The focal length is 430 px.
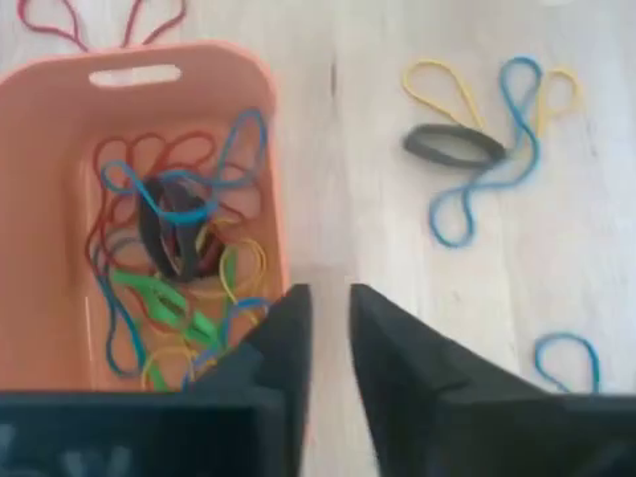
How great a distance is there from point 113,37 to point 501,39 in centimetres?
26.3

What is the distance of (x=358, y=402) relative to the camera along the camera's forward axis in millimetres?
265

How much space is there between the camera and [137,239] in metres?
0.259

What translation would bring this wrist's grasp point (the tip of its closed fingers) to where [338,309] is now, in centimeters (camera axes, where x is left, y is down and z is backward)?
(-1.2, 2.6, -16.1)

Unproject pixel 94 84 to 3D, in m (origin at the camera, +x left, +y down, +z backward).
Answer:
(0.118, -0.082, -0.217)

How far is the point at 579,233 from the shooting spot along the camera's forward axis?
11.42 inches

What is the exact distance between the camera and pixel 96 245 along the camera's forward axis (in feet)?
0.835

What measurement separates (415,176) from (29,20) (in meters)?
0.282

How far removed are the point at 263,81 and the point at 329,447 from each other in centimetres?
21.2

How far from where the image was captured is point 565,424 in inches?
1.58

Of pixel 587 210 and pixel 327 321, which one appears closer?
pixel 327 321

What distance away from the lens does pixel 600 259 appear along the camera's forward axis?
0.289 meters

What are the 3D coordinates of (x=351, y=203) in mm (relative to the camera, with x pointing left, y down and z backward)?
(-21, -23, -279)

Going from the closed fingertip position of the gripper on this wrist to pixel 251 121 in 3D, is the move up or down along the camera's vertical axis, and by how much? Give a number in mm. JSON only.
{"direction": "up", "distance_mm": 88}

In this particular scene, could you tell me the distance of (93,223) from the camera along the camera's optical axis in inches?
10.15

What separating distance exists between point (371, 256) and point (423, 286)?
0.123 ft

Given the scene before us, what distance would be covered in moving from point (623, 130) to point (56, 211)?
367mm

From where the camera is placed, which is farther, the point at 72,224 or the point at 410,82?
the point at 410,82

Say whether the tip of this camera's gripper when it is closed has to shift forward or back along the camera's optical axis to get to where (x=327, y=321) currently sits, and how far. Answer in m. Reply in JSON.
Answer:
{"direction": "forward", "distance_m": 0.160}

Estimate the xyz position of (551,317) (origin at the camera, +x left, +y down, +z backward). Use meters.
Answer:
(-0.145, 0.049, -0.282)

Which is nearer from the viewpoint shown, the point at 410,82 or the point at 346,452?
the point at 346,452

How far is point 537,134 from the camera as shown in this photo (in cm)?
29.5

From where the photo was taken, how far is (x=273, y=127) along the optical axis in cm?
21.6

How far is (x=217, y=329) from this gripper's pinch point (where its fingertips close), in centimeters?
15.8

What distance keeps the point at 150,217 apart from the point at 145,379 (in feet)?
0.324
